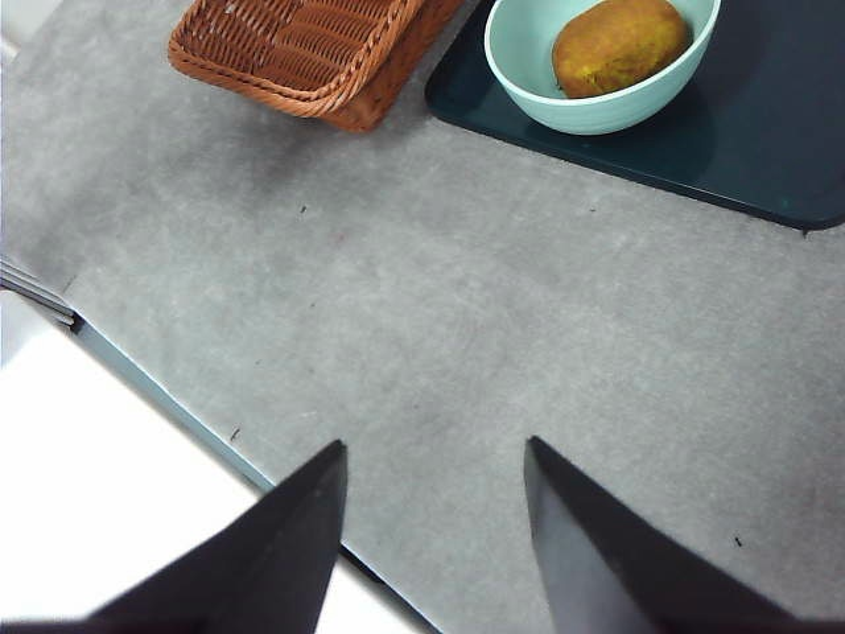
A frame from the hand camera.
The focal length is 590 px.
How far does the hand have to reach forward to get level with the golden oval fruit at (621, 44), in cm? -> 23.5
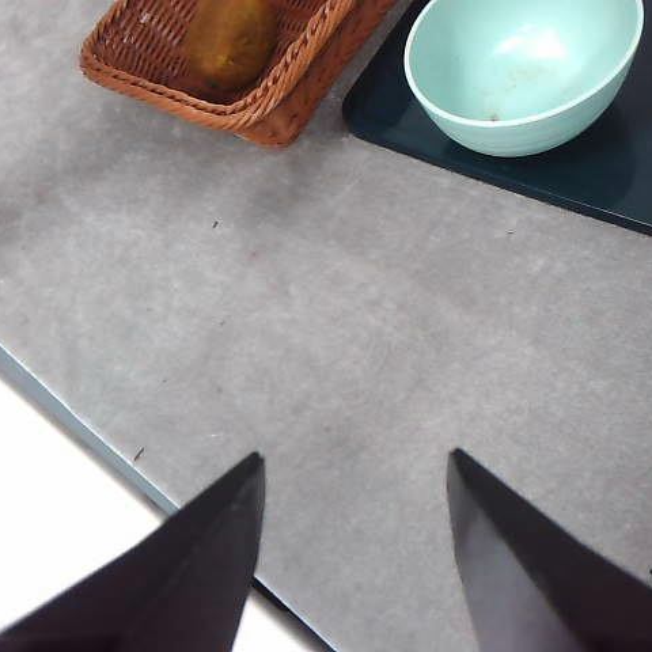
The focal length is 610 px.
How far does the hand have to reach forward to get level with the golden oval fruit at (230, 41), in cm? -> 35.4
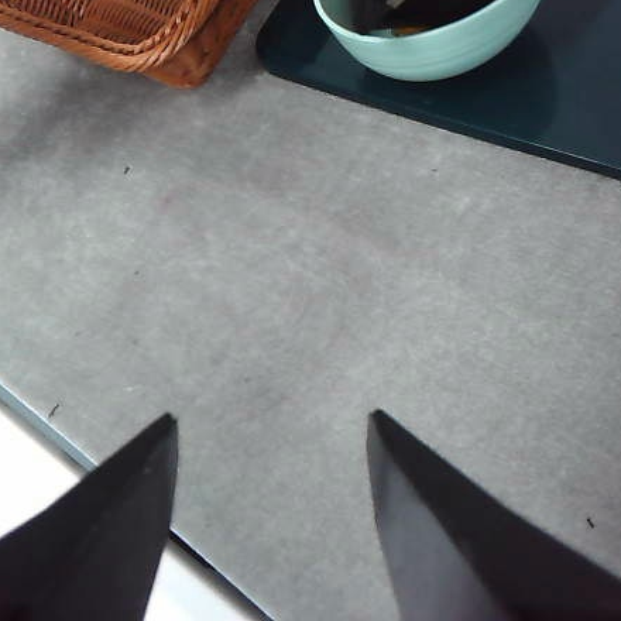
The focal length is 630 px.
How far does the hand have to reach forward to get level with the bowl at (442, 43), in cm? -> 19.9
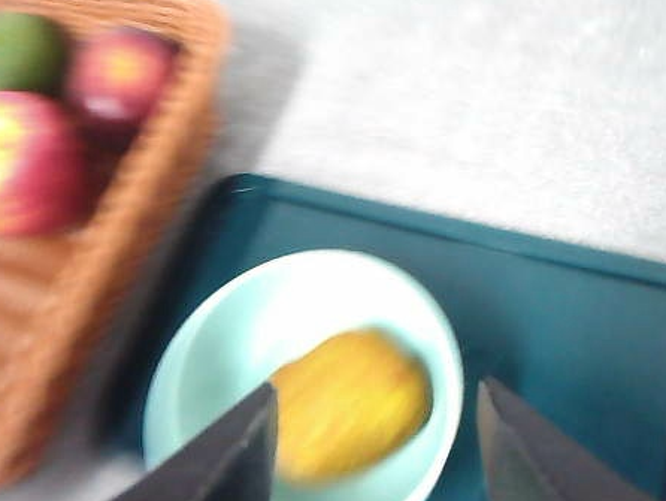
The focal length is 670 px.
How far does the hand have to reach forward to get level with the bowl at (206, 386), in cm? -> 14.1
